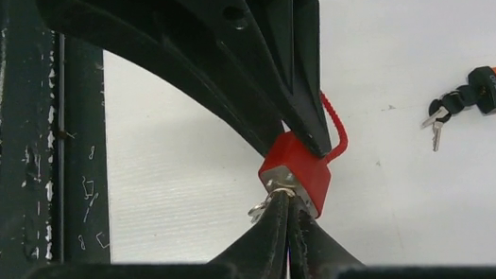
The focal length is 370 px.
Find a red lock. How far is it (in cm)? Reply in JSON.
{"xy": [292, 167], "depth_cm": 15.8}
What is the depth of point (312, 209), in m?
0.165
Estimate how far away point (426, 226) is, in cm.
32.5
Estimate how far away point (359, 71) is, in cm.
37.0
